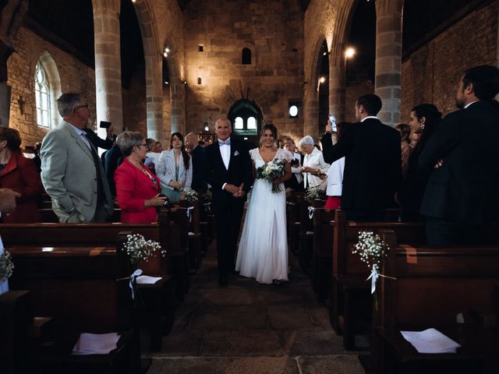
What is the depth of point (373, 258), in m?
1.78
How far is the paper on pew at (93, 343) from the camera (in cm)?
165.0
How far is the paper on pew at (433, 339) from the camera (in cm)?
162.6
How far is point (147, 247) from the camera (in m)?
1.92
